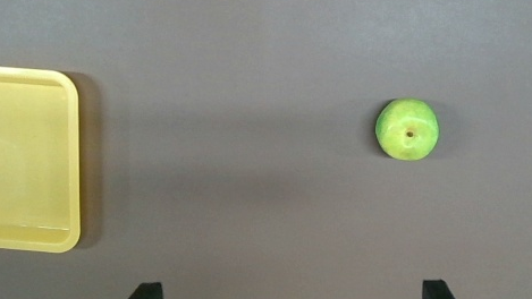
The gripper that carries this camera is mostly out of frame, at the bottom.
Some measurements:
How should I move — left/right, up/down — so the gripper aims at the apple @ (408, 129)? Right: 4.8 in and up: 0.6 in
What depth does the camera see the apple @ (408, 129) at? Around 21.5 in
